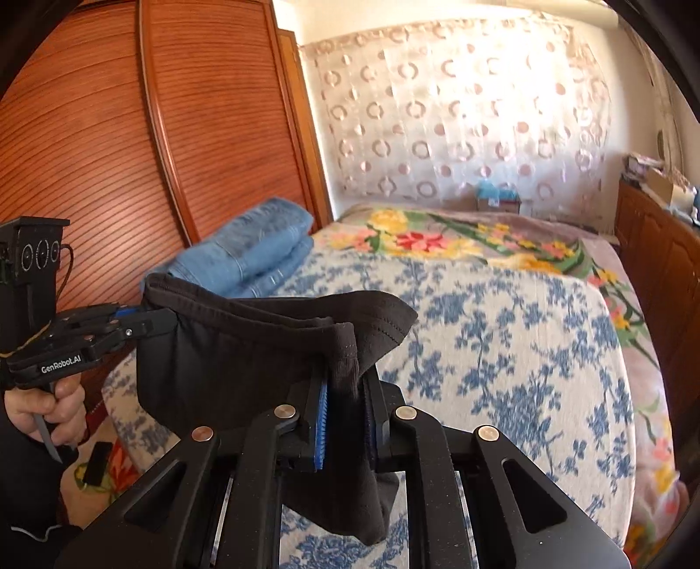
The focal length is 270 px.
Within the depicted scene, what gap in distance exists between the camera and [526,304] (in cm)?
29.1

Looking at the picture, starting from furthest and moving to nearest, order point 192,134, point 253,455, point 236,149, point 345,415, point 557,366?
point 236,149 > point 192,134 > point 557,366 > point 345,415 > point 253,455

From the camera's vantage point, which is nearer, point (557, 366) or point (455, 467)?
point (455, 467)

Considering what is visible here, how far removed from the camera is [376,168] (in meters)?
2.029

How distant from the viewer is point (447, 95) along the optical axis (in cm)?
141.9

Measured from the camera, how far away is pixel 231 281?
36.1cm

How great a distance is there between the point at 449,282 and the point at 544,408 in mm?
224

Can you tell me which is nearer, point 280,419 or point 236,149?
point 280,419

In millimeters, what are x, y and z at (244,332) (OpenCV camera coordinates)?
(-50, 22, 131)

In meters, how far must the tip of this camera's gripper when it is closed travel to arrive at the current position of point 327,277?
0.317

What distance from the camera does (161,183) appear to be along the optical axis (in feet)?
2.392

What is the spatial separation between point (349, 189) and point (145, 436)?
7.579 ft

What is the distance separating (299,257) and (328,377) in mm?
395

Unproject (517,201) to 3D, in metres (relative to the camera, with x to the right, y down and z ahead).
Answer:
(1.188, -0.601, 1.478)

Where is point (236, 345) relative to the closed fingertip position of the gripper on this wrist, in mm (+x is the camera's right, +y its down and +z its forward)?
(-58, -7, 5)

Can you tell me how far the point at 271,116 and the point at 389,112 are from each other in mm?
1085

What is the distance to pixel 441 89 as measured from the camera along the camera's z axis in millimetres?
1409

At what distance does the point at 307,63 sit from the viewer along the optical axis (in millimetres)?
1683

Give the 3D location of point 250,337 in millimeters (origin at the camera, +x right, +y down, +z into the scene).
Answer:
(-47, 24, 130)

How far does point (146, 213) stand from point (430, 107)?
1.851m

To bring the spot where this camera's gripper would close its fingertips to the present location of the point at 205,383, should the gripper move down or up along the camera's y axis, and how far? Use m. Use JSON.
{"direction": "down", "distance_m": 0.019}

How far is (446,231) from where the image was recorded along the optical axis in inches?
44.60

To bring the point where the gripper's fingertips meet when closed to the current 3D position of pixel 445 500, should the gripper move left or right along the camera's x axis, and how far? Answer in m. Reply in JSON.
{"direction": "right", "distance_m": 0.021}

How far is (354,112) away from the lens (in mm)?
1817

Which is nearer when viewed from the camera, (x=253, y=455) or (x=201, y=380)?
(x=253, y=455)

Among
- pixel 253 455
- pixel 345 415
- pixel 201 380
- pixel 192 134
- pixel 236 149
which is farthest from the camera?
pixel 236 149

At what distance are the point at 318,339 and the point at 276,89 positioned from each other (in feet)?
4.526
